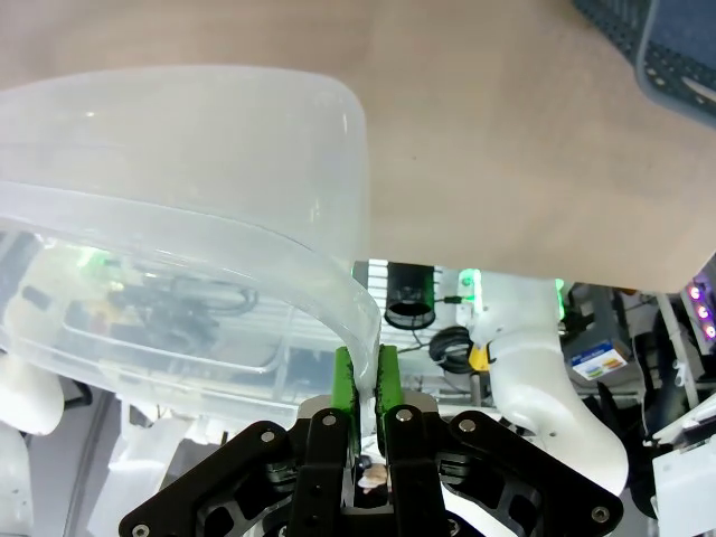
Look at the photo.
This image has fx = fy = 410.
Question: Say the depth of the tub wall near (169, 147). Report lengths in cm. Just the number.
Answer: 28.8

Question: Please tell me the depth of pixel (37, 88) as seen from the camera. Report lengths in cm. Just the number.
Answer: 27.2

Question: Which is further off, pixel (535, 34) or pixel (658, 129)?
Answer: pixel (658, 129)

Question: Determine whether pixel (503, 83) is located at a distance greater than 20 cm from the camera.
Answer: Yes

